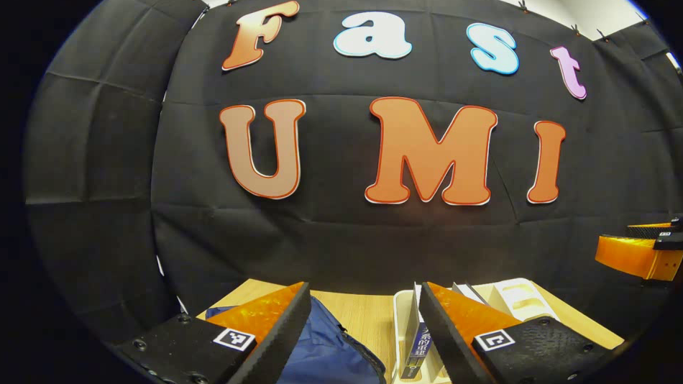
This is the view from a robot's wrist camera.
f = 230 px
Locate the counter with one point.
(364, 306)
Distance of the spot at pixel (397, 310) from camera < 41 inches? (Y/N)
Y.
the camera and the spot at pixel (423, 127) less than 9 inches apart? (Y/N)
N.
